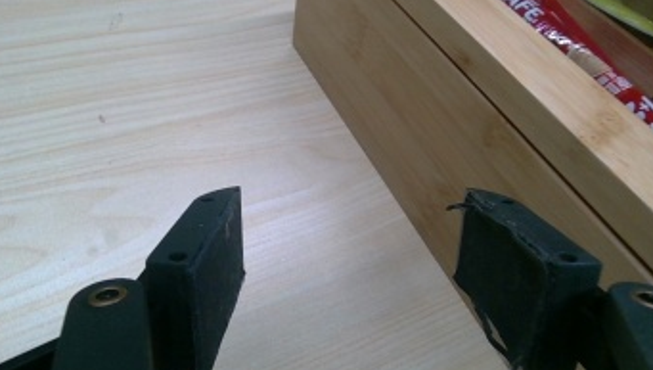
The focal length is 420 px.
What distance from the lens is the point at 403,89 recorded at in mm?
168

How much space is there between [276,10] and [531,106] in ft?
0.668

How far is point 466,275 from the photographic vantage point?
9.7 centimetres

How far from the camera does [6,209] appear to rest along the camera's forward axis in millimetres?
166

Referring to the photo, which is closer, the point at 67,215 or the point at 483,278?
the point at 483,278

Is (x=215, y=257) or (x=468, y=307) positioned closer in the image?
(x=215, y=257)

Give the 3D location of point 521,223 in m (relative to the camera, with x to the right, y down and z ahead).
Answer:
(0.039, 0.008, 0.082)

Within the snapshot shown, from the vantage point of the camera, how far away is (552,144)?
0.373ft

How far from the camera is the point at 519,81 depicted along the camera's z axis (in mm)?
118

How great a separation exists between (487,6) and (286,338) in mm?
135

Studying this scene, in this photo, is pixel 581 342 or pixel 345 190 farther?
pixel 345 190

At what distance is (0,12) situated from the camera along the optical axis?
23.8 centimetres

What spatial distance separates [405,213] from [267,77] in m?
0.109

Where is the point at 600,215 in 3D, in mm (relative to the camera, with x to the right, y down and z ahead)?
(71, 8, 108)

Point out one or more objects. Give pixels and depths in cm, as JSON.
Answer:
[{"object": "box wall", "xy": [487, 104], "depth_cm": 13.0}]

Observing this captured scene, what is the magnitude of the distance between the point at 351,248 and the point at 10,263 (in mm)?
133

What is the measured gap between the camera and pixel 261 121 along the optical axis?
8.42 inches

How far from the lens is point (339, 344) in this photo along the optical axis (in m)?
0.153
